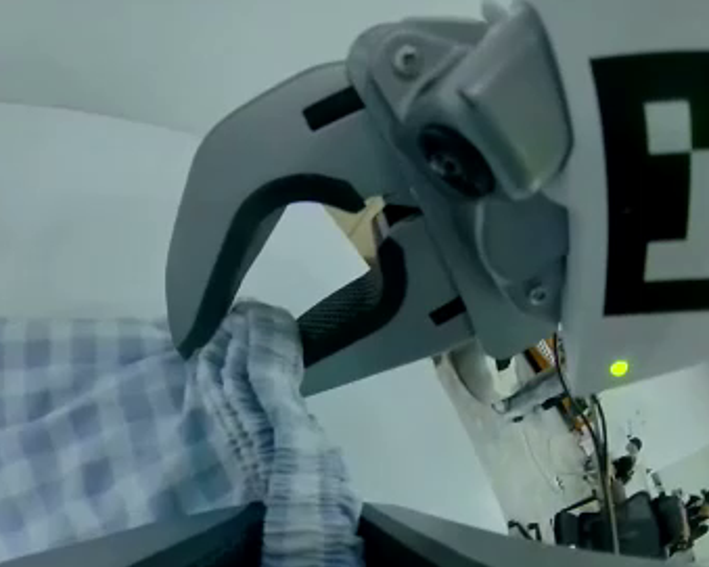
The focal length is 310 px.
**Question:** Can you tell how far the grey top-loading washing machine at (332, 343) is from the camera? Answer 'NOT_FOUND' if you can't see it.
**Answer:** NOT_FOUND

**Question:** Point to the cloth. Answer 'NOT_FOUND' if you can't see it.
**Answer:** (293, 511)

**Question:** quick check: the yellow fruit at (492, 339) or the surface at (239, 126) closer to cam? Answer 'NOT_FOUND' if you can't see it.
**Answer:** NOT_FOUND

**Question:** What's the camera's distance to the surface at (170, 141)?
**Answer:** Approx. 34 cm

